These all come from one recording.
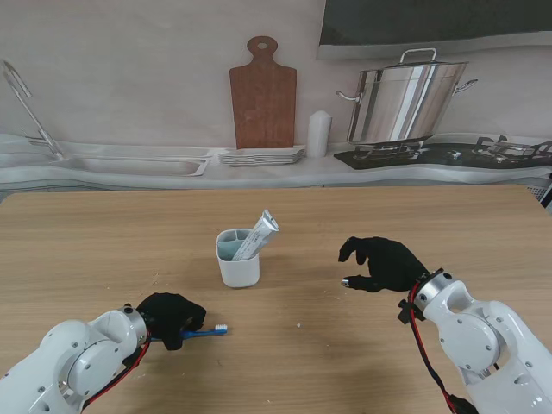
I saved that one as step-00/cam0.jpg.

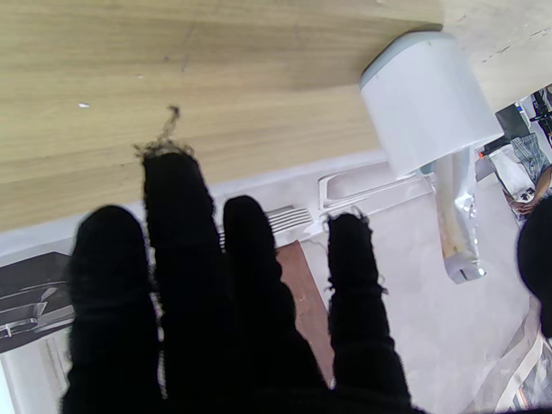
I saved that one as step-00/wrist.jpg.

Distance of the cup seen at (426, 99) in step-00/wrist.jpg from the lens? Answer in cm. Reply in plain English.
The range from the camera to the cup seen at (426, 99) in step-00/wrist.jpg is 26.3 centimetres.
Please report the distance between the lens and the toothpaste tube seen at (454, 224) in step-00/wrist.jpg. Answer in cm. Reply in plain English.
Seen from the camera, the toothpaste tube seen at (454, 224) in step-00/wrist.jpg lies at a depth of 24.6 centimetres.
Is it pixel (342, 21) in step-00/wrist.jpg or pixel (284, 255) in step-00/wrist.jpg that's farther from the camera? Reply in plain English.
Measured from the camera, the farther of pixel (342, 21) in step-00/wrist.jpg and pixel (284, 255) in step-00/wrist.jpg is pixel (284, 255) in step-00/wrist.jpg.
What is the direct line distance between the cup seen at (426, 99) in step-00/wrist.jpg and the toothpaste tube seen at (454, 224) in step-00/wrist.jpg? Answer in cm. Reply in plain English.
The Euclidean distance from the cup seen at (426, 99) in step-00/wrist.jpg to the toothpaste tube seen at (454, 224) in step-00/wrist.jpg measures 10.9 centimetres.
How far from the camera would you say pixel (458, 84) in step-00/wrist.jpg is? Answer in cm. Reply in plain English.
The range from the camera to pixel (458, 84) in step-00/wrist.jpg is 26.1 centimetres.
